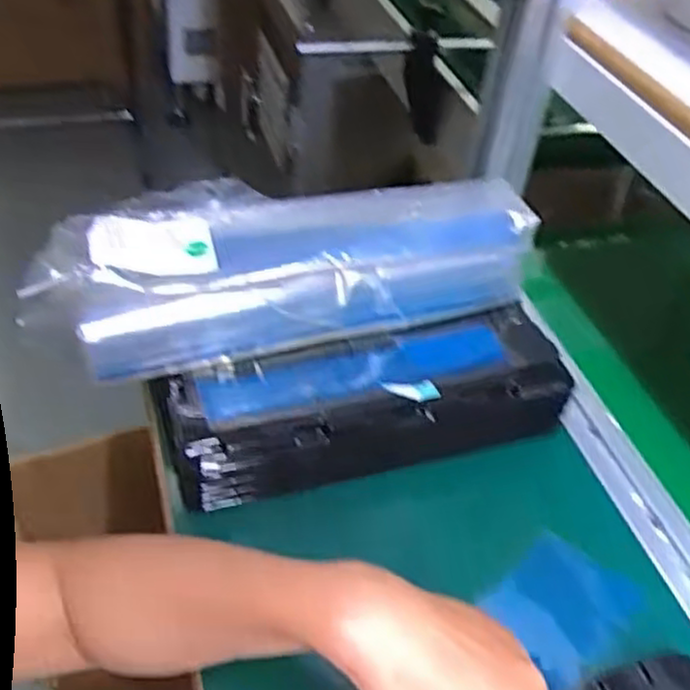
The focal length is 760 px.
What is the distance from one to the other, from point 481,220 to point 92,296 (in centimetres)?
26.5

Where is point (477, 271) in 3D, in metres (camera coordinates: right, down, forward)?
(0.094, -0.052, 0.541)

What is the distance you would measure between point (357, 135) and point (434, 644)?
911 millimetres

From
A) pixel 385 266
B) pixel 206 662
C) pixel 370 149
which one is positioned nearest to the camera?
pixel 206 662

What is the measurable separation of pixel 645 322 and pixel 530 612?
52.1 centimetres

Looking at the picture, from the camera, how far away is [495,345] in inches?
23.06

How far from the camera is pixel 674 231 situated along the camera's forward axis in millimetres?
792

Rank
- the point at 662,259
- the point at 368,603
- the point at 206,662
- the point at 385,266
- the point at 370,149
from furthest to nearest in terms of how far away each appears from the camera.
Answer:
the point at 370,149
the point at 662,259
the point at 385,266
the point at 206,662
the point at 368,603

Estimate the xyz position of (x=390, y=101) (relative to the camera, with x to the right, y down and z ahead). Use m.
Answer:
(0.061, -0.331, 1.028)

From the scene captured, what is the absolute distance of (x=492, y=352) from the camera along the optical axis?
585mm

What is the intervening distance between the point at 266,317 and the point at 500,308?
18.3 centimetres

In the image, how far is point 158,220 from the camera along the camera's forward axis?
0.50m

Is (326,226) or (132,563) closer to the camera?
(132,563)

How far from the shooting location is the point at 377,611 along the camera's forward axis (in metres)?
0.34

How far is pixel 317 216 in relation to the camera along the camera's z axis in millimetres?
530

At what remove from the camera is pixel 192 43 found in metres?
1.87

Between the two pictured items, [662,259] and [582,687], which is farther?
[662,259]

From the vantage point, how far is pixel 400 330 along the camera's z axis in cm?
55.4

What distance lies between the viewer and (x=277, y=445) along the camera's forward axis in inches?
19.05

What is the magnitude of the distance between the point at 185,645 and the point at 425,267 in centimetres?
28.2

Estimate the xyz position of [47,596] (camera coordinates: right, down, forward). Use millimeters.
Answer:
(-162, 137, 415)

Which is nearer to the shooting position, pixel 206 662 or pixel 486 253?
pixel 206 662

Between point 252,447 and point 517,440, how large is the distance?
19.8 cm
